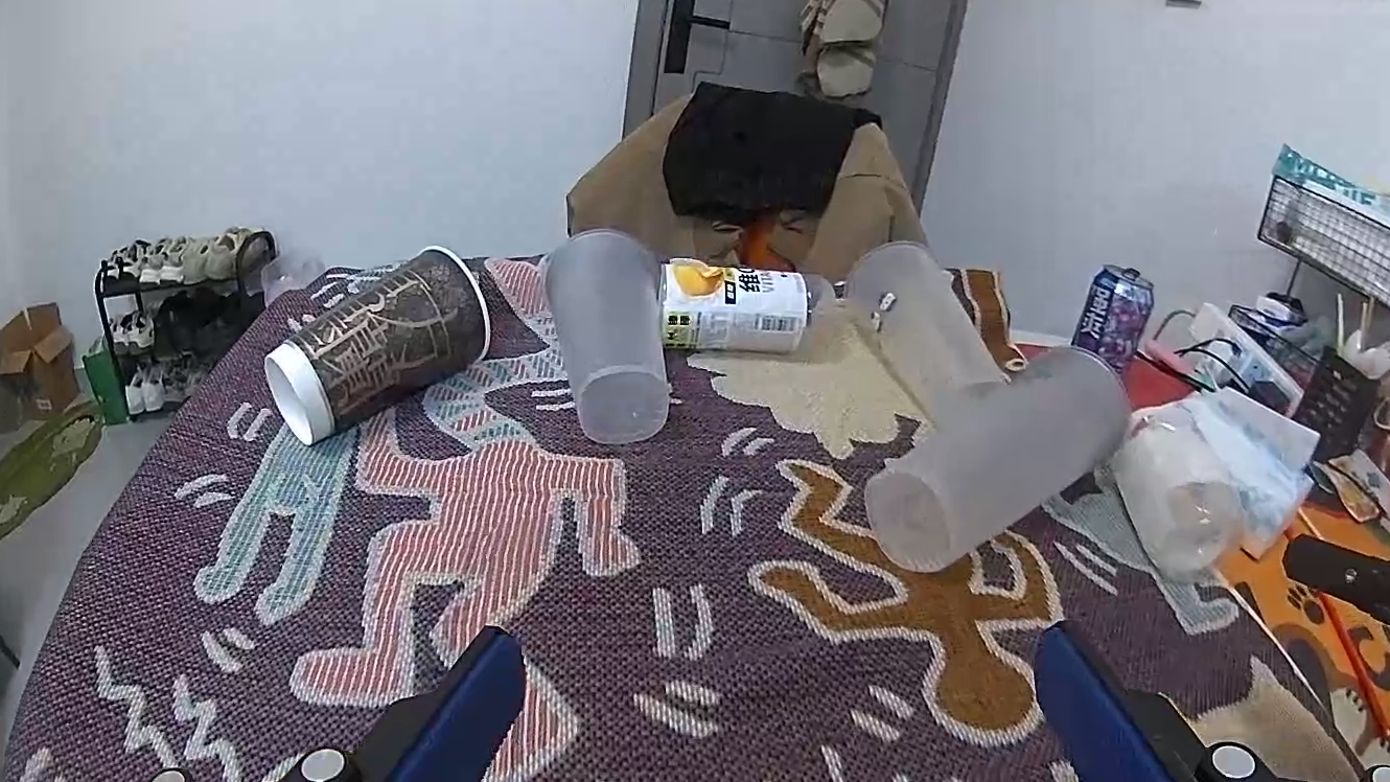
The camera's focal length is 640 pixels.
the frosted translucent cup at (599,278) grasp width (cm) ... 6.4
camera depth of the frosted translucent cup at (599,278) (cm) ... 40.2
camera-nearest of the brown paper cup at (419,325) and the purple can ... brown paper cup
